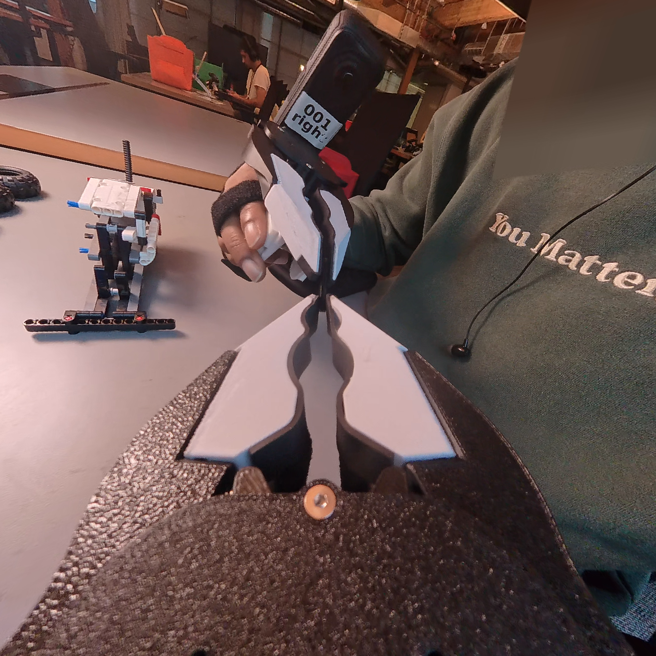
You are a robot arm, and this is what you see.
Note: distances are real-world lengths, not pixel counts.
Give an estimate of the distance between the spot at 203,55 and the spot at 122,209. -> ~520.6 centimeters
need distance the spot at 311,412 to the spot at 129,13 -> ~633.8 centimeters
how far away is the spot at 129,13 from the camera in this shot -> ~382.4 centimeters
What's the straight distance from the spot at 206,292 over to the spot at 513,16? -> ~635.4 centimeters
Is the spot at 206,292 further away from the camera than the spot at 311,412? Yes or no? -> yes
What is the depth value of the spot at 122,209? -> ~25.2 centimeters
Which of the spot at 601,310 and the spot at 203,55 is the camera farther from? -> the spot at 203,55
Estimate depth: the spot at 513,16. -> ~394.0 centimeters
